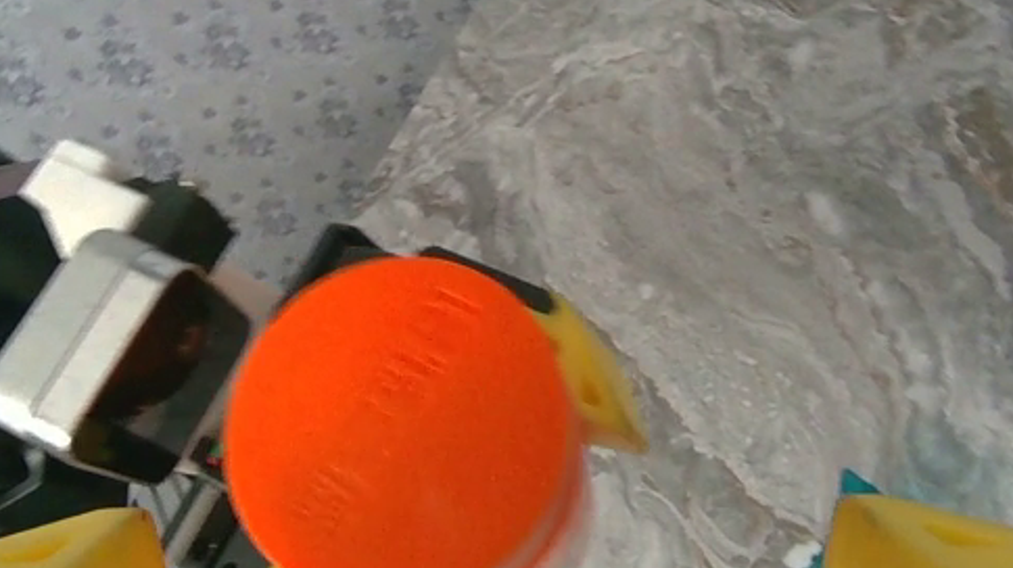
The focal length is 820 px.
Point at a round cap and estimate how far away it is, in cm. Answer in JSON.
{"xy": [402, 435], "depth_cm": 11.2}
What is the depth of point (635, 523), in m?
0.440
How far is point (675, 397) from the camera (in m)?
0.456
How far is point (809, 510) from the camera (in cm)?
38.2
